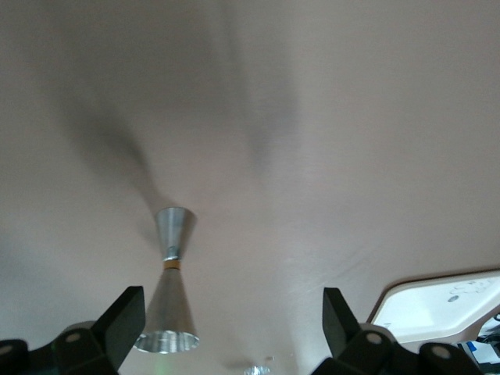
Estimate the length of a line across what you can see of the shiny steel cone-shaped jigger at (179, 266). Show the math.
Real size ≈ 12.0 cm
Opposite edges: (165, 353), (188, 211)
Size in pixels = √((188 − 165)² + (353 − 211)²) = 144 px
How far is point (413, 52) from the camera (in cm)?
19.2
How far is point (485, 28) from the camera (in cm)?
18.5
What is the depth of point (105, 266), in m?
0.348
